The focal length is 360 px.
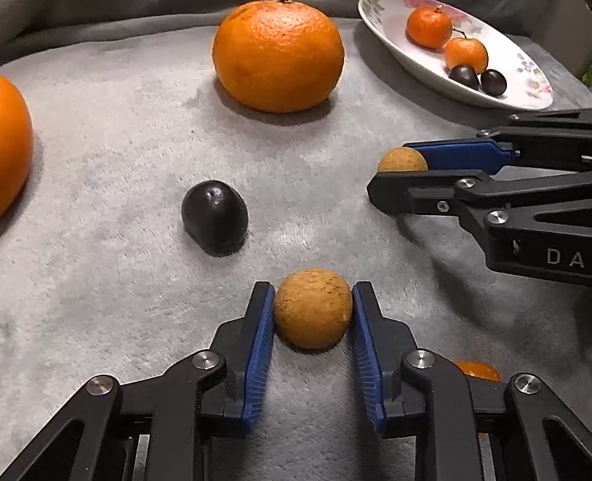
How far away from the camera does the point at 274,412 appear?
10.6cm

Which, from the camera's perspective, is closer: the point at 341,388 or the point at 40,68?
the point at 341,388

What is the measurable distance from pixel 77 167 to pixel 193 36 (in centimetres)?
13.7

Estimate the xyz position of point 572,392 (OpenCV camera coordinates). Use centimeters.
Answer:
(12.4, 7.5, 11.6)

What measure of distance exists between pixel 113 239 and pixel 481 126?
9.14 inches

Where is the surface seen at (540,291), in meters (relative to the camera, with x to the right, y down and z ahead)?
(0.119, 0.028, 0.144)

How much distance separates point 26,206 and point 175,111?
0.302 ft

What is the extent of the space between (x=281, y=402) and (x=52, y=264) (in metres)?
0.102

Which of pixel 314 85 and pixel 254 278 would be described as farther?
pixel 314 85

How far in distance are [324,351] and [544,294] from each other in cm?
11.4

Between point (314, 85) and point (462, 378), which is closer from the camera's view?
point (462, 378)

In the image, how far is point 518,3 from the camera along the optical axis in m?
0.317

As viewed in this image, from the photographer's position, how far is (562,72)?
0.326 metres

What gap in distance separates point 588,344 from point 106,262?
0.735 ft

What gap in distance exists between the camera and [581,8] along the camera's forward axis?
1.197 ft

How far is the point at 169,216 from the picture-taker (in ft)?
0.460

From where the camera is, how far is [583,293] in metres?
0.145

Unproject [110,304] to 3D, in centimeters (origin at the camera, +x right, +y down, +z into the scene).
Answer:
(-6.8, 2.5, 11.7)

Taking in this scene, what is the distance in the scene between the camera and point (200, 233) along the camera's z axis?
0.127 m

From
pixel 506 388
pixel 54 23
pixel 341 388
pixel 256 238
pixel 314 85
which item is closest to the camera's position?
pixel 506 388

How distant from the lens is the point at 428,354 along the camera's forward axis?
0.259 feet

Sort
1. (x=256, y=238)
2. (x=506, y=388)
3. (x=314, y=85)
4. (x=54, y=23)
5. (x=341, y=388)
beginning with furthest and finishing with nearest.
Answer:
(x=54, y=23) > (x=314, y=85) > (x=256, y=238) > (x=341, y=388) > (x=506, y=388)

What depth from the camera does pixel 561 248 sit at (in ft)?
0.258
